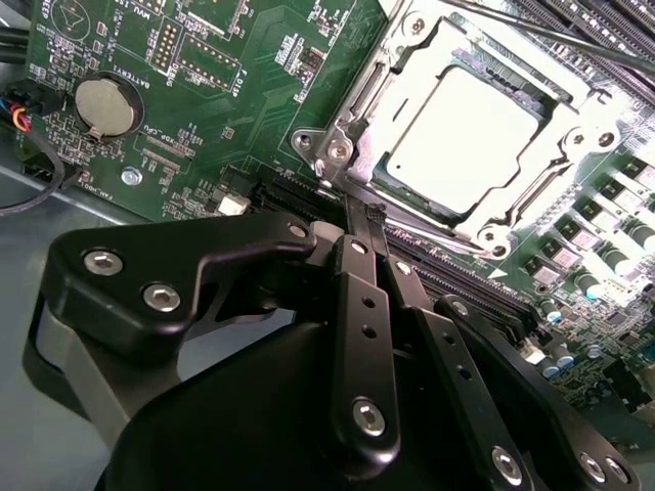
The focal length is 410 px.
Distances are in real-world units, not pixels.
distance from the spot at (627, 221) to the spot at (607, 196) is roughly 2 centimetres
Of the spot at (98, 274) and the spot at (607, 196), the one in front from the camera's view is the spot at (98, 274).
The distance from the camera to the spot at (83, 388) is 7 centimetres.
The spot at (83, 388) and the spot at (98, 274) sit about 2 centimetres from each other.
